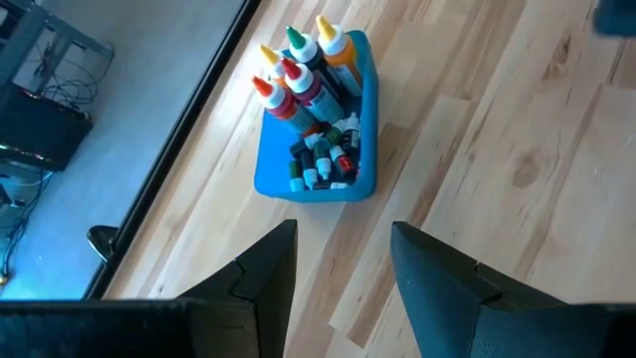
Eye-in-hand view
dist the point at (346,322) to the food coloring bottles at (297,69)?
~0.266 meters
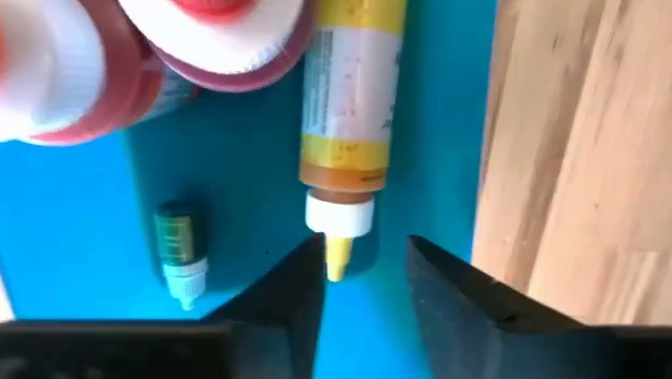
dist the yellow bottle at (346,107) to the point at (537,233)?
~0.142 meters
